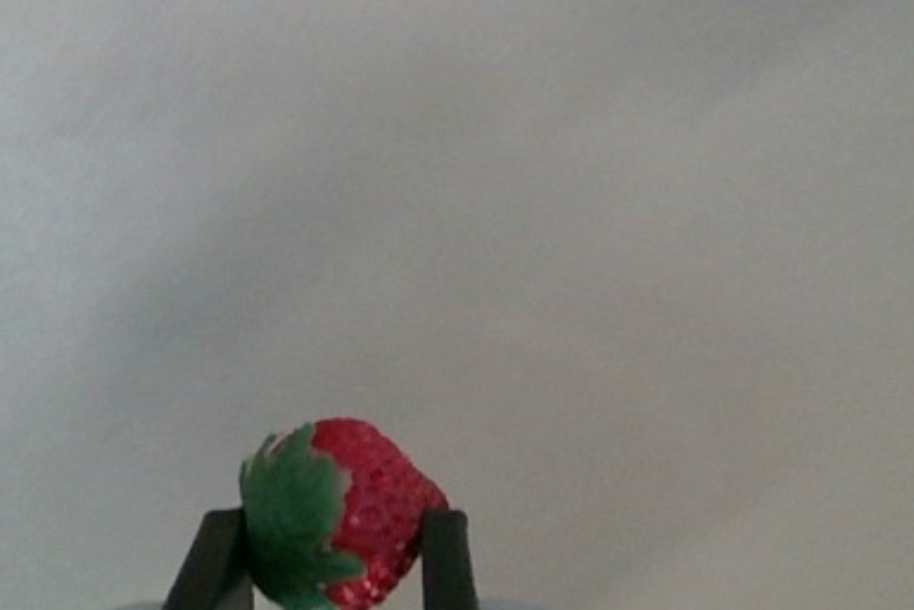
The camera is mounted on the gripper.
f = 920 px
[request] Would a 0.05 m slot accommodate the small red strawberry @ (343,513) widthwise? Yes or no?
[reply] Yes.
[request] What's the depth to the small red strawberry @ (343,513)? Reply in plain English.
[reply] 0.144 m from the camera.
